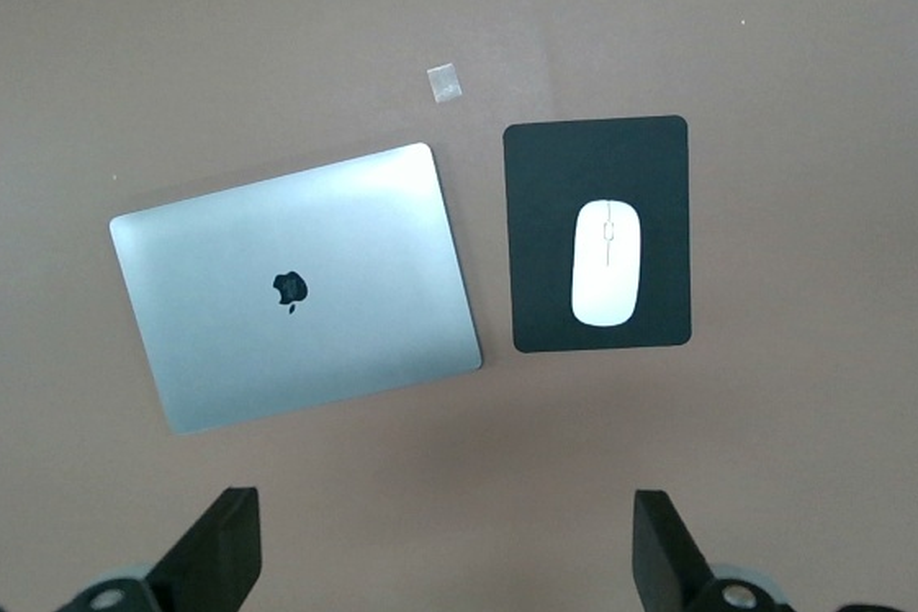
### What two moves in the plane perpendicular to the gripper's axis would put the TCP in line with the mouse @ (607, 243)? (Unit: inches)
Right by 4.6 in, up by 1.8 in

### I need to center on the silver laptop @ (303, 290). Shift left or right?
Left

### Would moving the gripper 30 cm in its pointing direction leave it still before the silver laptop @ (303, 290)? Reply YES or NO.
YES

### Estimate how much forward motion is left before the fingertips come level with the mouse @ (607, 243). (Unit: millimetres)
410 mm

